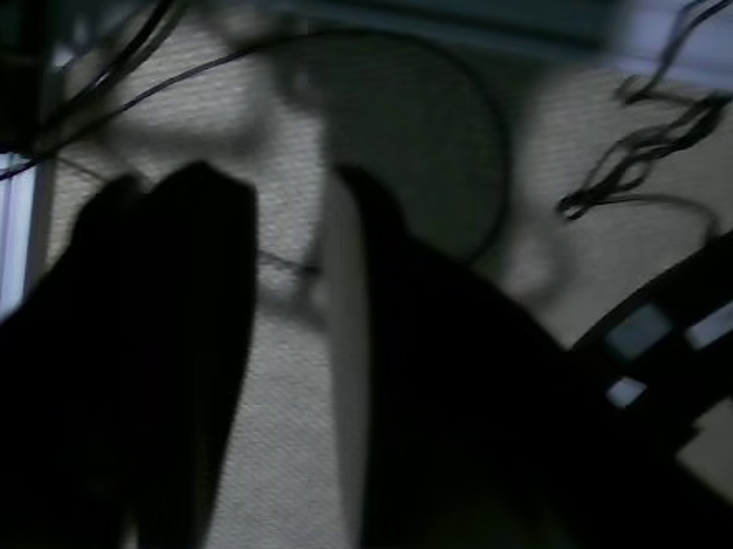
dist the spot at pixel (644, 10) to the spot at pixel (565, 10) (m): 0.047
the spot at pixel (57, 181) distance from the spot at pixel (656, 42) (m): 0.415
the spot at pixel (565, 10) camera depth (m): 0.584
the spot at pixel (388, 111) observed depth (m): 0.647
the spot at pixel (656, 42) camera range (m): 0.588
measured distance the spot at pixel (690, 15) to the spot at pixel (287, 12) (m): 0.247
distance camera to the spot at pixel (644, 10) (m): 0.583
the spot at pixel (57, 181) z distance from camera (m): 0.641
